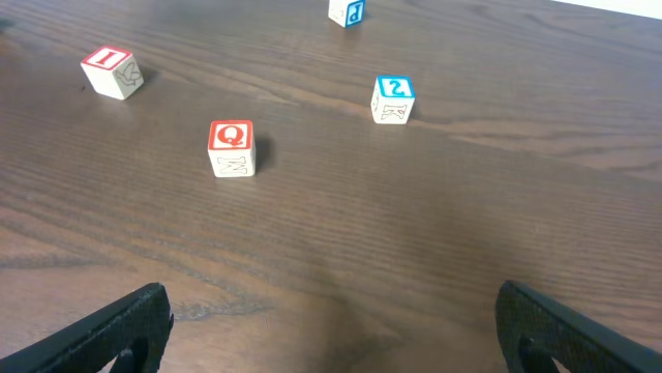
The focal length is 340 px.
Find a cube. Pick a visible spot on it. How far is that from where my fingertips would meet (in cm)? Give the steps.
Where the fingertips would meet: pixel (327, 308), depth ≈ 9.5 cm
Cube: pixel (109, 65), depth ≈ 27.7 cm
Ahead = object depth - fingertip depth = 27.7 - 9.5 = 18.2 cm
Right of the fingertips ≈ -18.2 cm
Down from the fingertips ≈ -13.4 cm
Straight-line distance = √(ahead² + right² + down²) = √(18.2² + (-18.2)² + (-13.4)²) = 29.0 cm
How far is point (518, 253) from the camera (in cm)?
23.8
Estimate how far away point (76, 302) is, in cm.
19.5
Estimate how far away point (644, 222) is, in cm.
26.3
